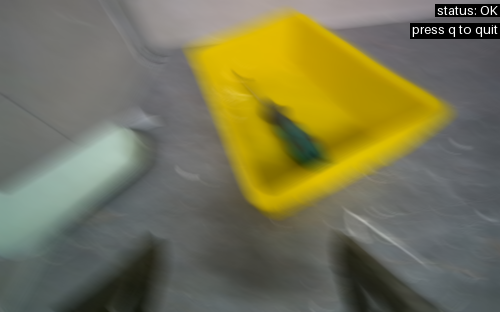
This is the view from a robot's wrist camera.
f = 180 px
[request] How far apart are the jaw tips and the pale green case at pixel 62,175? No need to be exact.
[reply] 10 inches
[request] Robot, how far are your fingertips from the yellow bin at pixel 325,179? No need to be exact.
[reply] 3 inches
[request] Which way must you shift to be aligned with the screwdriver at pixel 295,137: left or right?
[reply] right
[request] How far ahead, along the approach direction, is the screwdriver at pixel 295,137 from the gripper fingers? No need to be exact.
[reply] 5 inches
